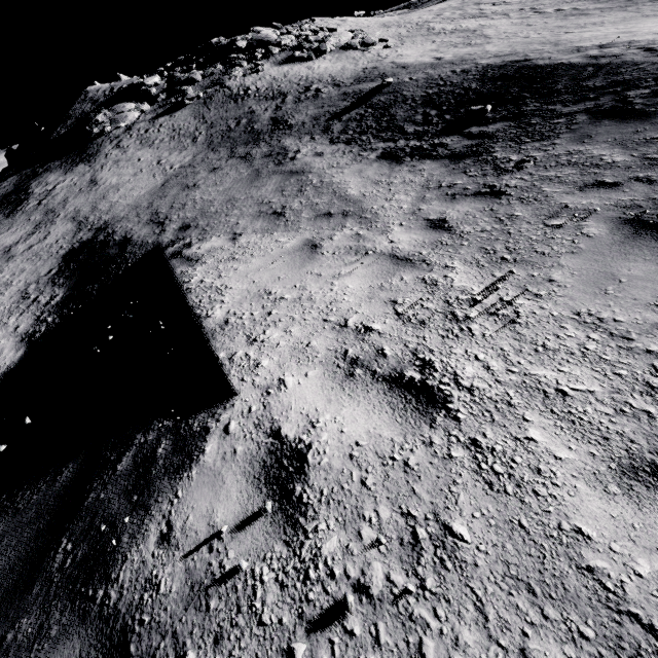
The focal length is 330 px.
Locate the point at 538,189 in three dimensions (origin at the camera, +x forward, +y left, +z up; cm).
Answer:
(465, -296, 197)

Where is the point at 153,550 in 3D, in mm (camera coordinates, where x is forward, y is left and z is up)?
(1896, 1010, -1277)

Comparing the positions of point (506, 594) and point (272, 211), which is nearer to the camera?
point (506, 594)

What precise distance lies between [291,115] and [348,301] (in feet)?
41.7

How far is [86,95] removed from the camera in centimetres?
2503

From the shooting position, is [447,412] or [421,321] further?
[421,321]

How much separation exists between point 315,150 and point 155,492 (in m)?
9.72

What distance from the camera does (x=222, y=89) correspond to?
1745cm

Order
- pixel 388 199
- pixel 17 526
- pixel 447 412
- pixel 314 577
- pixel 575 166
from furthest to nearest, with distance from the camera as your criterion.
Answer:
pixel 388 199 > pixel 575 166 > pixel 17 526 > pixel 447 412 > pixel 314 577

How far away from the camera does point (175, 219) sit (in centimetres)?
898

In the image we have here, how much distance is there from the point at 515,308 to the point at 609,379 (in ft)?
3.13

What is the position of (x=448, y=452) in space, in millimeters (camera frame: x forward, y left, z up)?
(1912, -696, -720)

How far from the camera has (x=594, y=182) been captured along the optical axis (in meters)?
4.32

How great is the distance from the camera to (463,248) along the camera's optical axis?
161 inches

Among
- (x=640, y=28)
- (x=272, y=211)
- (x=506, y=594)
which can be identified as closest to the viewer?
(x=506, y=594)

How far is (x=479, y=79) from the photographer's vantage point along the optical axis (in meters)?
10.2

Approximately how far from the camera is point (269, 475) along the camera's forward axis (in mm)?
2043

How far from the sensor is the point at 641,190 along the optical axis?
152 inches

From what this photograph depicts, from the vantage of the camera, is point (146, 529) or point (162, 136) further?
point (162, 136)

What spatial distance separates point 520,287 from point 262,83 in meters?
19.3

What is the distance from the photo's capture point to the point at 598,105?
6.23 m

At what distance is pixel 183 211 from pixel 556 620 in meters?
10.4

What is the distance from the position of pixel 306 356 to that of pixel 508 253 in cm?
261
